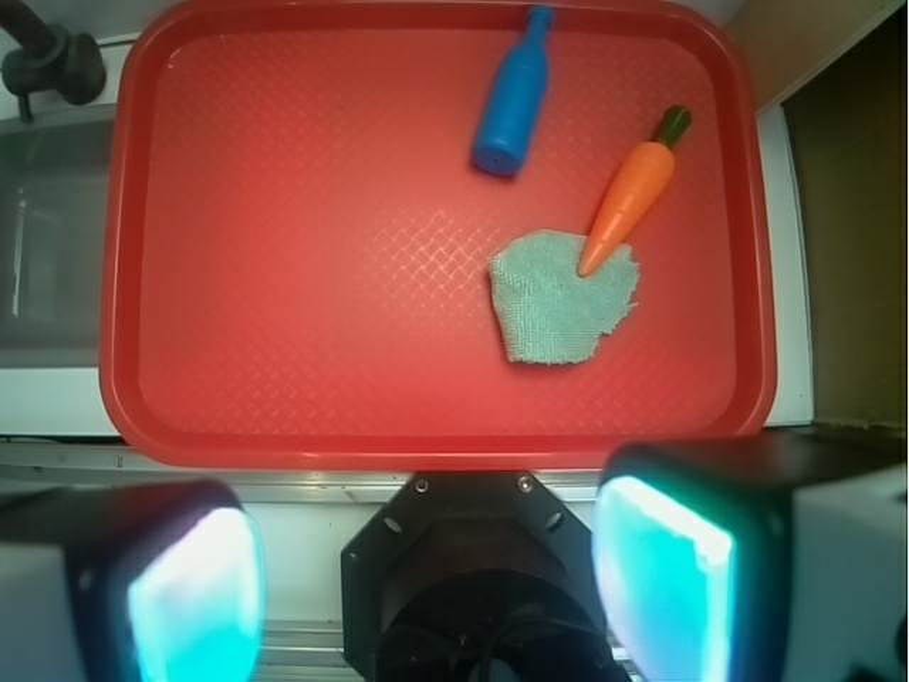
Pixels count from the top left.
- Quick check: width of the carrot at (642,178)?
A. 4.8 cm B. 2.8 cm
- B
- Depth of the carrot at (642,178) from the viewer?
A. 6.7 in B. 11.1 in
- B
